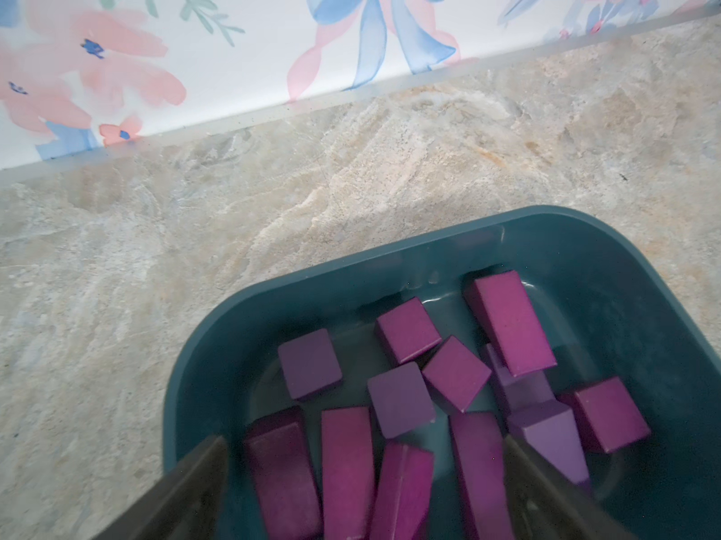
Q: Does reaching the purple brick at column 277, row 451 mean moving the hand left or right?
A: left
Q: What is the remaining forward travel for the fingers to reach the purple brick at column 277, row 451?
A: about 4.1cm
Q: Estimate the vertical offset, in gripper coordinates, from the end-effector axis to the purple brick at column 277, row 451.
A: down by 6.2cm
